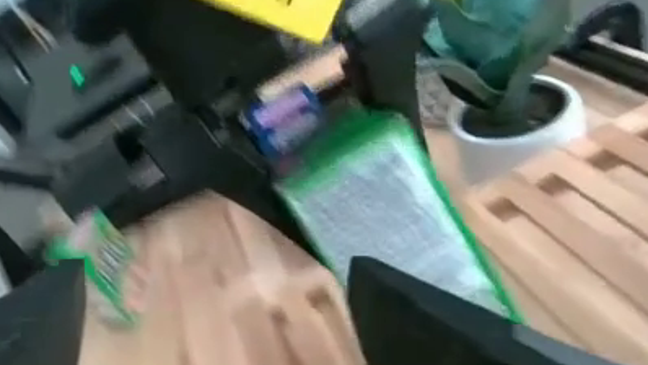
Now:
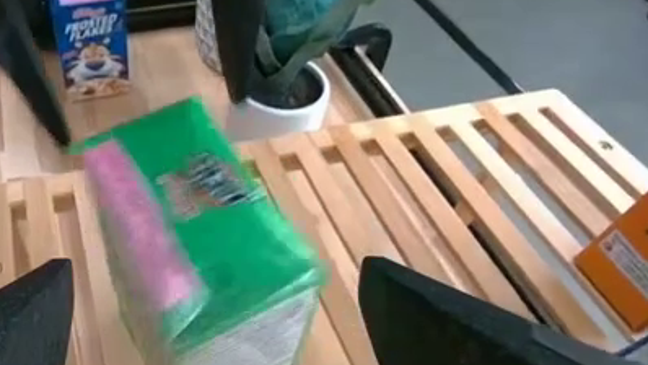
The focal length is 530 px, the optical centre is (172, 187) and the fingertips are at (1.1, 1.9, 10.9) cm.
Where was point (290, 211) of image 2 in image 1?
[577, 238]
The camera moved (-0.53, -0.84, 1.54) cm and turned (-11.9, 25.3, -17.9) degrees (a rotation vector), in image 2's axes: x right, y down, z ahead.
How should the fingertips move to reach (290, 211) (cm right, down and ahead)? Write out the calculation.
Match in image 1: (577, 238)
Lens distortion: small, but there's too little parallax to triangulate reliably
Estimated depth ≈ 29.5 cm
Right of the camera = (x − centre x) × depth ÷ focal length = (290 − 172) × 29.5 ÷ 530 = 6.6 cm
Down from the camera = (y − centre y) × depth ÷ focal length = (211 − 187) × 29.5 ÷ 530 = 1.3 cm
Offset = (right, down, depth) − fingertips = (6.6, 1.3, 29.5) − (1.1, 1.9, 10.9) = (5.5, -0.6, 18.6) cm
Between the fingers? no
